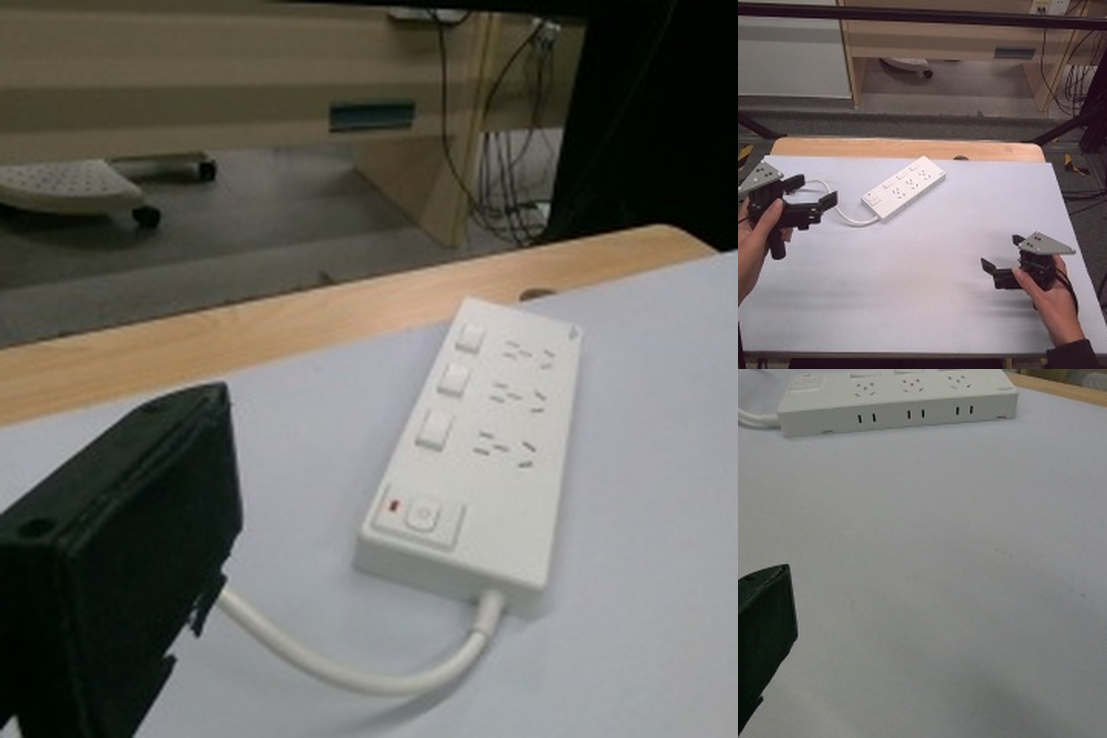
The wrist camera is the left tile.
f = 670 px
Please work out how wide the strip at pixel (480, 447) is. (in cm) Roughly is fine.
9 cm
How much distance separates the camera from the strip at pixel (480, 447)? (in cm) Roughly is fine.
35 cm
